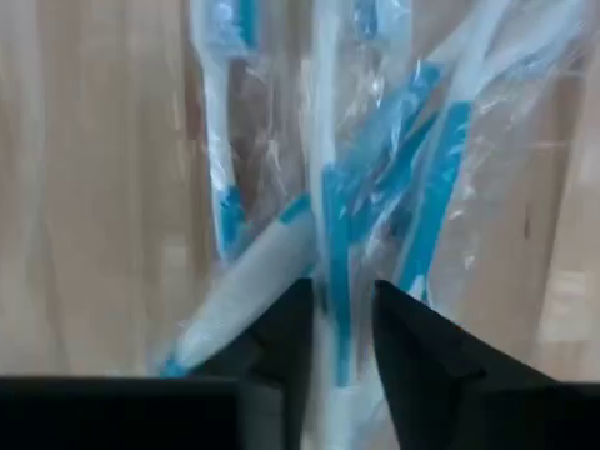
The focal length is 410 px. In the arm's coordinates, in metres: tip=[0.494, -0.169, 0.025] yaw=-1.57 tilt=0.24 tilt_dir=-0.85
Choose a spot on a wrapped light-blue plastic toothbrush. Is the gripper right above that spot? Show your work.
Wrapped light-blue plastic toothbrush: pixel (335, 238)
Spot straight below the gripper: (342, 292)
Error right in the image: about -0.002 m
Error up in the image: about 0.015 m
Image right, in the arm's axes = (cos(yaw), sin(yaw)) = (cos(-1.57), sin(-1.57)) = (0.001, -1.000)
Image up, in the arm's axes = (-sin(yaw), cos(yaw)) = (1.000, 0.001)
Move = error right * image right + error up * image up = -0.002 * (0.001, -1.000) + 0.015 * (1.000, 0.001) = (0.015, 0.002) m
Goal = tip + move = (0.494, -0.169) + (0.015, 0.002) = (0.509, -0.167) m
Distance to move = sqrt(0.015^2 + 0.002^2) = 0.015 m
Lined up (within 0.02 m)? 0.015 < 0.02, so yes
